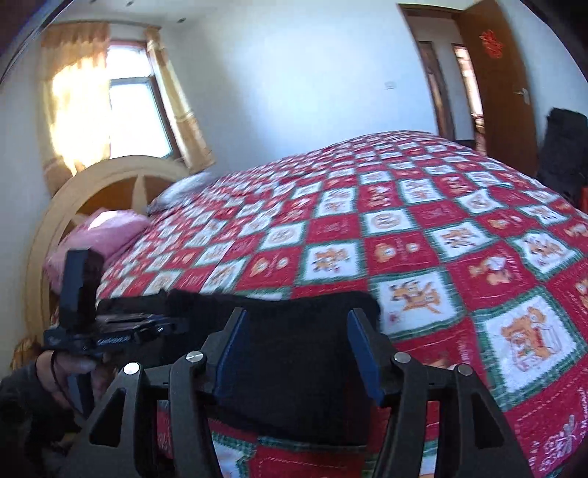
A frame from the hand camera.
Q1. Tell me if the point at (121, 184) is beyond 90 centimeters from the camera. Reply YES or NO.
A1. YES.

